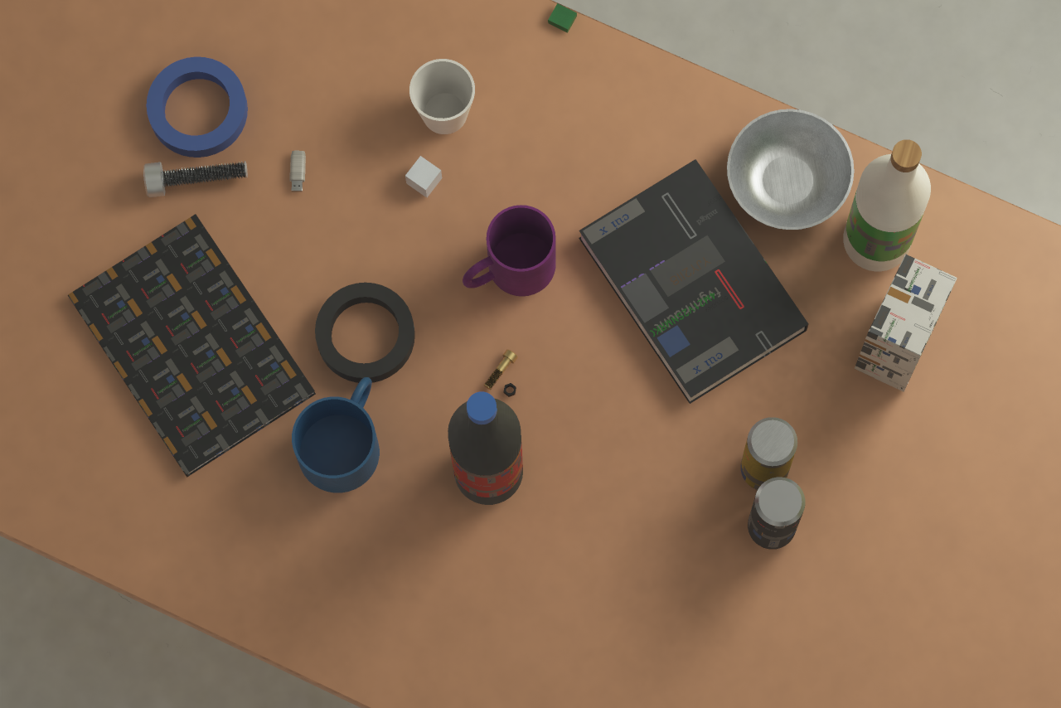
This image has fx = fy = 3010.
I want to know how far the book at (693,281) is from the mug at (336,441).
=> 0.43 m.
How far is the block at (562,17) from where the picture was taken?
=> 3.42 m.
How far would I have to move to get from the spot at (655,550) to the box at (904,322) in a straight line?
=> 0.37 m.
